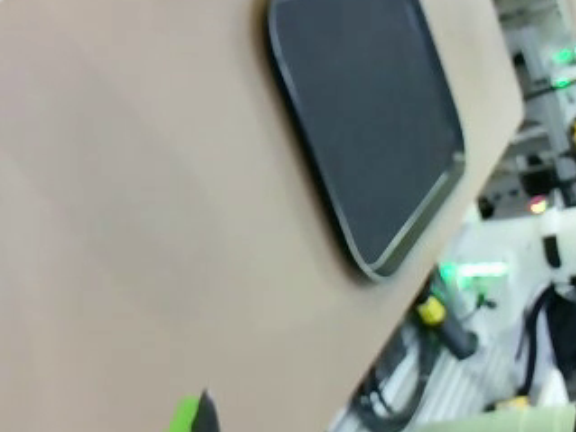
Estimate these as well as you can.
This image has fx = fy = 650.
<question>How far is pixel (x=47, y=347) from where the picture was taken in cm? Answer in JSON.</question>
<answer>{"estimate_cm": 29.2}</answer>
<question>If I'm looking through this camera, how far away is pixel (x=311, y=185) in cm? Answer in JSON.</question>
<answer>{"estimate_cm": 50.1}</answer>
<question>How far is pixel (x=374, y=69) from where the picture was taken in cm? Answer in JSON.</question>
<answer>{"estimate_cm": 62.6}</answer>
